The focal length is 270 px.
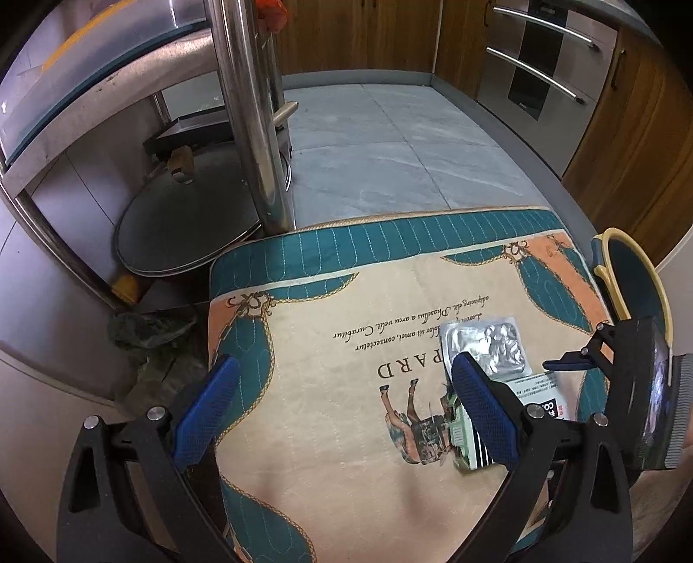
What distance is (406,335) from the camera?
0.24m

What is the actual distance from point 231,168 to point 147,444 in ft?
1.42

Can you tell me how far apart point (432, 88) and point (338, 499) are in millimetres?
1803

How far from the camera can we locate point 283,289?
263 millimetres

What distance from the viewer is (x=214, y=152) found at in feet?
1.40

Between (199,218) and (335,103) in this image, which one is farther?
(335,103)

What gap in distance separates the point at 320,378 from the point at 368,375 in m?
0.04

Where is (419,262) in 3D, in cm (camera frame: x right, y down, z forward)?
(8.3, -2.4, 28.2)

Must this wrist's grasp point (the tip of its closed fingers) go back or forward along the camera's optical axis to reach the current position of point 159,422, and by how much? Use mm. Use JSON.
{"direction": "back", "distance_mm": 73}

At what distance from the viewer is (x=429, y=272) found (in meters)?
0.28

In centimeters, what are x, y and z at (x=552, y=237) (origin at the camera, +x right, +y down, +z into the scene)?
(30.6, -6.9, 29.9)

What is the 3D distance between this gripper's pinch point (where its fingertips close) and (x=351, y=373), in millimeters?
103

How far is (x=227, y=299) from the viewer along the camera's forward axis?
25.8 cm

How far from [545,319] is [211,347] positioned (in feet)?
1.21

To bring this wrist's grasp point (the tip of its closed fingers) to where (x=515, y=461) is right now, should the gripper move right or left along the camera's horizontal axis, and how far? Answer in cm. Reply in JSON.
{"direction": "right", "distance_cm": 4.8}

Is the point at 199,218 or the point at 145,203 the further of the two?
the point at 145,203

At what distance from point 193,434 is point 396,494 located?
0.18 metres

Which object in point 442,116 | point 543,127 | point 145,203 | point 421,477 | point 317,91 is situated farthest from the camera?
point 317,91

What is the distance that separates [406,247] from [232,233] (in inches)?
8.37

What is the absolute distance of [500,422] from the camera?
0.212 feet

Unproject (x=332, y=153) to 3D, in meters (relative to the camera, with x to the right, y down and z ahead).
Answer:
(-0.035, -0.422, 0.787)

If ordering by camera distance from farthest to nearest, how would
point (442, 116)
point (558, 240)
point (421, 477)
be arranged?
point (442, 116)
point (558, 240)
point (421, 477)

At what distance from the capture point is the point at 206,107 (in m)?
0.86

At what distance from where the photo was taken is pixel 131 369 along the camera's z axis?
0.37 m

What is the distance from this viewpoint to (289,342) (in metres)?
0.24

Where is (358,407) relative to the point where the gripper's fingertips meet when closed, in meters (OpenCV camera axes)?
(0.013, 0.069, 0.078)
